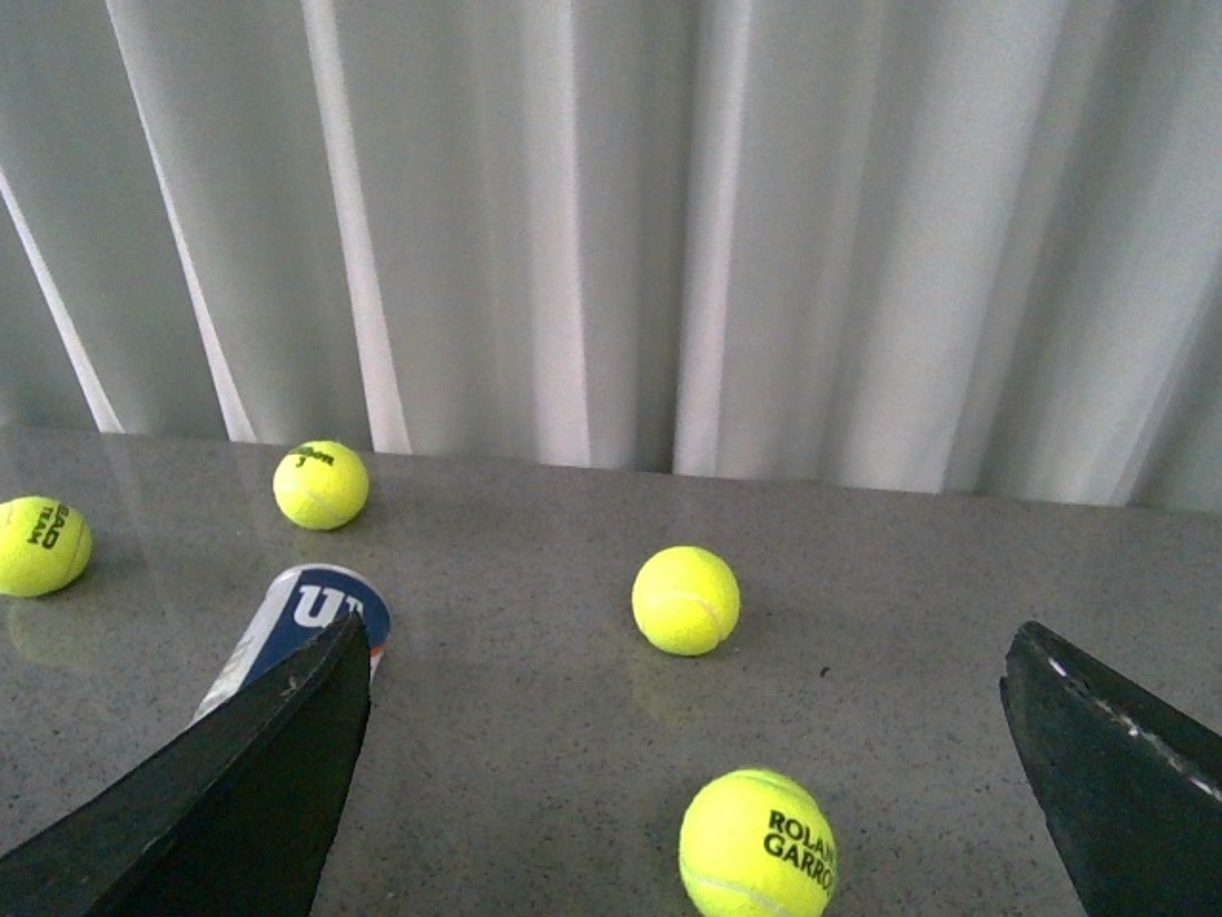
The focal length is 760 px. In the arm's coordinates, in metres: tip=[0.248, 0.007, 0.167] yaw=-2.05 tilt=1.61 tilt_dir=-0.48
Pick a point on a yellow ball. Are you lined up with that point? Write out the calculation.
Yellow ball: pixel (757, 845)
Going straight down, the gripper lands: below the image
Error right in the image ≈ 0.046 m
Error up in the image ≈ 0.121 m
Image right, in the arm's axes = (cos(yaw), sin(yaw)) = (cos(-2.05), sin(-2.05)) = (-0.461, -0.887)
Image up, in the arm's axes = (-sin(yaw), cos(yaw)) = (0.887, -0.461)
Move = error right · image right + error up · image up = 0.046 · (-0.461, -0.887) + 0.121 · (0.887, -0.461) = (0.086, -0.097) m
Target = tip + move = (0.248, 0.007) + (0.086, -0.097) = (0.334, -0.090) m
Distance to move = √(0.086² + (-0.097)²) = 0.130 m
Lined up (within 0.02 m)? 0.130 ≥ 0.02, so no
